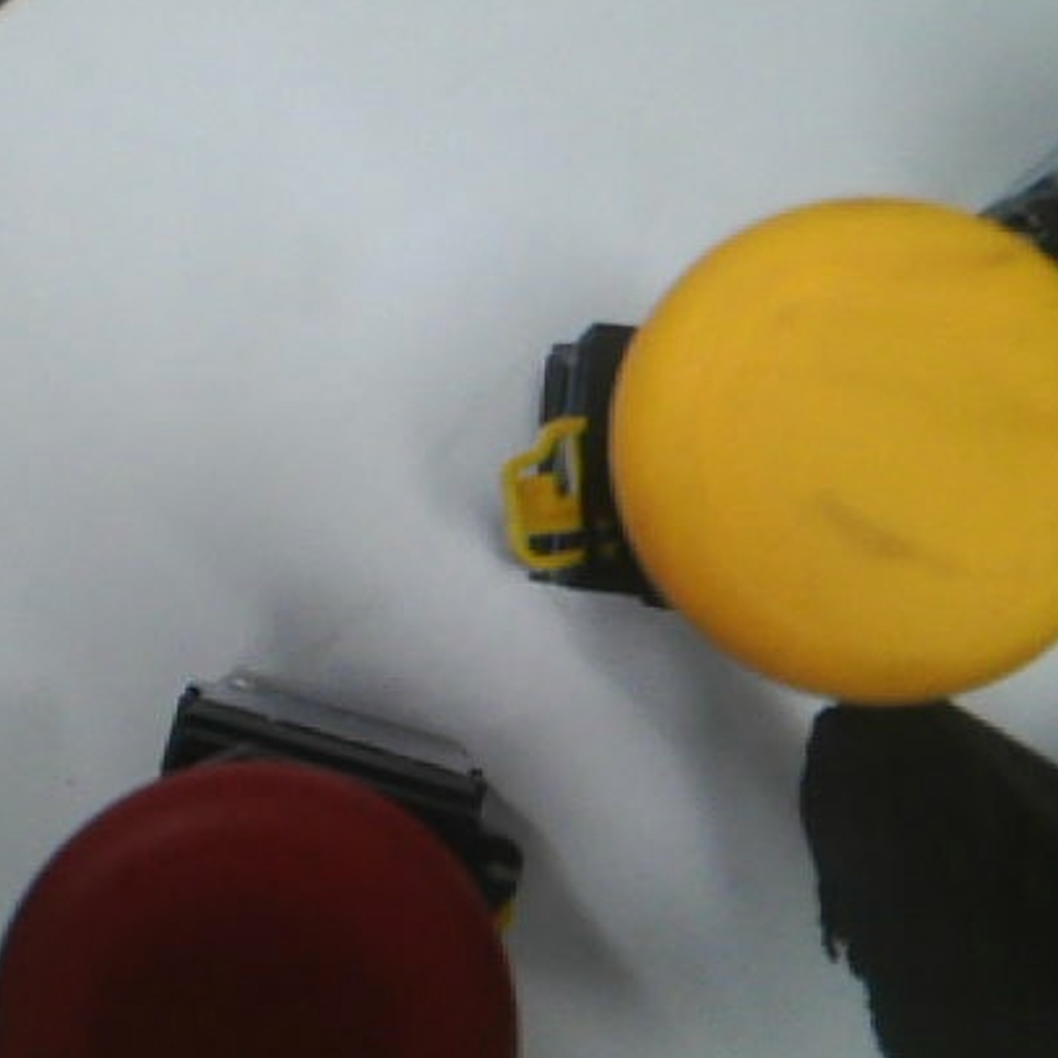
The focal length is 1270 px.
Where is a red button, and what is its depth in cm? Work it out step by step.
Position in the image: (254, 962)
Opposite edges: (1, 957), (504, 957)
Size in pixels = 504 - 1 = 503 px
True size ≈ 3.6 cm
Depth = focal length · true size / size in pixels = 1270 · 3.6 / 503 = 9.1 cm
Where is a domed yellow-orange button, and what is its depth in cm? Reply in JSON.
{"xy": [879, 449], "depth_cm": 9.3}
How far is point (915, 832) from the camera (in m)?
0.09
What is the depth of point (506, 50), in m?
0.17
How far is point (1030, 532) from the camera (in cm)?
9.3
